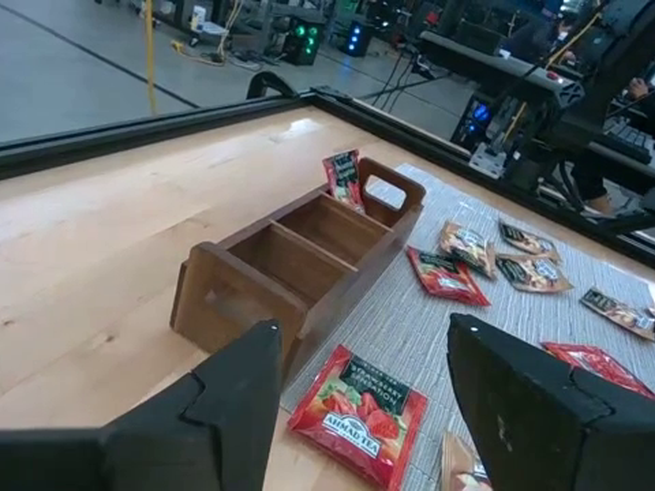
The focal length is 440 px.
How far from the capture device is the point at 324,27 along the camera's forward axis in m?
4.109

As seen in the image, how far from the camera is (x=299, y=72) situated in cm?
401.8

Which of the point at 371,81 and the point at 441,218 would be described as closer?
the point at 441,218

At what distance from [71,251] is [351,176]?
0.758 ft

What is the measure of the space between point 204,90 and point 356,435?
10.790ft

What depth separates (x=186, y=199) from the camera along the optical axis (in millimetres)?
381

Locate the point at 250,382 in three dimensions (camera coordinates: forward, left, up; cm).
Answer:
(7.4, 1.3, -2.3)

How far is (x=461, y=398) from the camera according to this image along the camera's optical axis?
96 mm

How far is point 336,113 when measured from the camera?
760mm

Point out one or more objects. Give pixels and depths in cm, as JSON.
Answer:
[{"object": "red packet", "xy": [356, 407], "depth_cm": 24.9}, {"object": "tray", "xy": [288, 259], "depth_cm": 30.1}]

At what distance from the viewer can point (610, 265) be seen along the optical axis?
602 mm

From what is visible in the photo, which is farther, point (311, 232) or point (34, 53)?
point (34, 53)

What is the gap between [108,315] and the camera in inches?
9.91

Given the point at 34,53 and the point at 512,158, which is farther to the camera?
the point at 34,53

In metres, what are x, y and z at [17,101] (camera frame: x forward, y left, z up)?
(2.148, 1.537, 0.713)

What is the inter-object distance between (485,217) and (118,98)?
8.520ft

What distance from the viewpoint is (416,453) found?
243 mm

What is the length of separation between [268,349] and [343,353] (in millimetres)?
203
